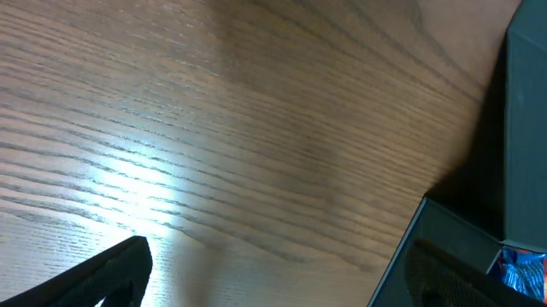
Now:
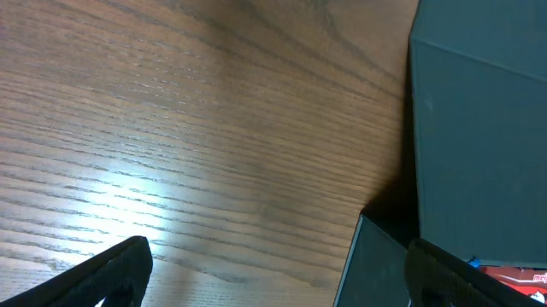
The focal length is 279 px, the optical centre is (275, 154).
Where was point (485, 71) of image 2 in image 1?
out of view
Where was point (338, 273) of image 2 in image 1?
[387, 260]
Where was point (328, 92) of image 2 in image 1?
[405, 85]
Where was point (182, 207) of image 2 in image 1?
[255, 186]
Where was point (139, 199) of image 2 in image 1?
[218, 175]
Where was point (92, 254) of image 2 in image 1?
[168, 223]
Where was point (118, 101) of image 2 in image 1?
[211, 78]
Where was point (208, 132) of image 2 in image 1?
[290, 115]
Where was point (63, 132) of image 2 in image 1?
[157, 105]
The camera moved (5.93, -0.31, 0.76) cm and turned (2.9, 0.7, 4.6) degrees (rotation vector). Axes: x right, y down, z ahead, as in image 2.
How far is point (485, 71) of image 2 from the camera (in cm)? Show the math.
Same point in image 1: out of view, so can't triangulate
Depth by eye ~ 25.5 cm
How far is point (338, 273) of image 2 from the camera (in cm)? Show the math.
Same point in image 1: (387, 260)
Lens distortion: small
Without the rotation = (387, 260) rotated by (-2.9, -0.7, -4.6) degrees = (394, 266)
Parallax in x = 394 - 338 = 56 px
Pixels from centre = 394 - 275 = 119 px
Depth = (focal length * move right - pixels from centre * move ahead) / parallax = (279 * 5.93 - 119 * 0.76) / 56 = (1654.47 - 90.44) / 56 = 1564.03 / 56 = 27.9 cm
